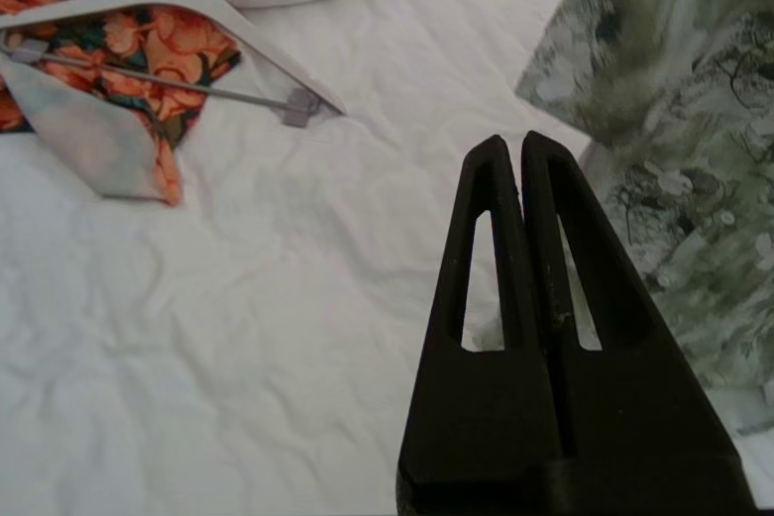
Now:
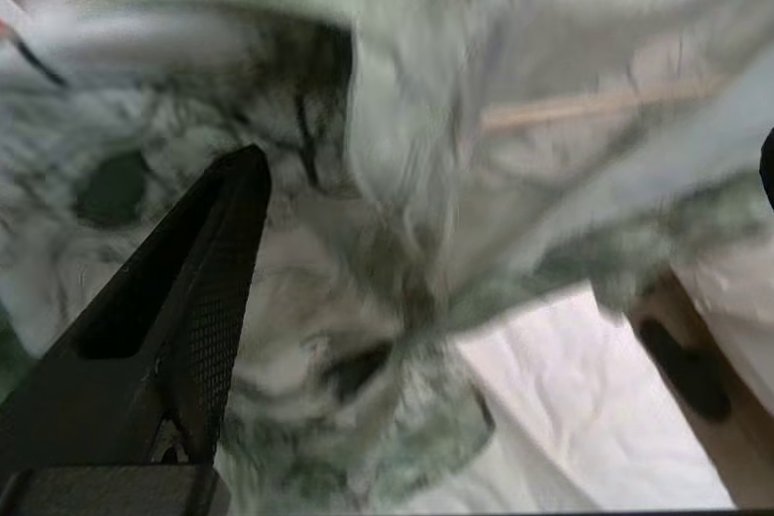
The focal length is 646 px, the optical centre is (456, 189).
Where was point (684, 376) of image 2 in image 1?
out of view
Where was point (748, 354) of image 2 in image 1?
out of view
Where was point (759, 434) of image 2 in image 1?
out of view
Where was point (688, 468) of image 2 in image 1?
out of view
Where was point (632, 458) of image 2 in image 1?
out of view
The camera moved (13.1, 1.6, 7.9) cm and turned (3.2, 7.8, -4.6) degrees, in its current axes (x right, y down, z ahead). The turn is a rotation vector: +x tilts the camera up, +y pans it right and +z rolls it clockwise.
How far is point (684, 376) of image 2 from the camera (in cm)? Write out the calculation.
Match in image 1: out of view, so can't triangulate
Estimated depth ≈ 147.5 cm
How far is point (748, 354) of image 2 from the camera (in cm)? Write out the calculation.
Match in image 1: out of view, so can't triangulate
Estimated depth ≈ 117.7 cm
